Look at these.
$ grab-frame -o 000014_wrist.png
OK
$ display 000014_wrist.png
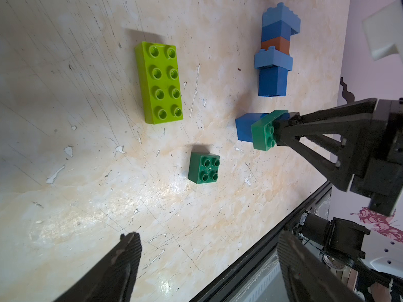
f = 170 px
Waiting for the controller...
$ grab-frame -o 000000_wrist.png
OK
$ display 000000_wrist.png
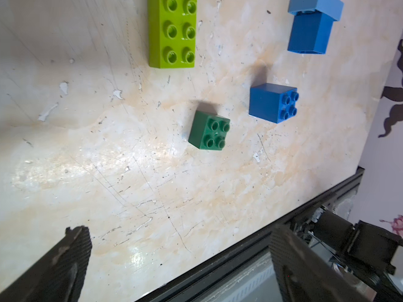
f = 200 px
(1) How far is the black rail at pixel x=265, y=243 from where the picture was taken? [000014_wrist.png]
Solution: 14.5 inches
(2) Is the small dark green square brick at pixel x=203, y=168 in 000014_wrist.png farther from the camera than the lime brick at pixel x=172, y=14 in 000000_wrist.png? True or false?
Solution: true
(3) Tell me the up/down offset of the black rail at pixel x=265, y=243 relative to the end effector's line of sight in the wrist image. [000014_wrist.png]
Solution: 10.0 inches down
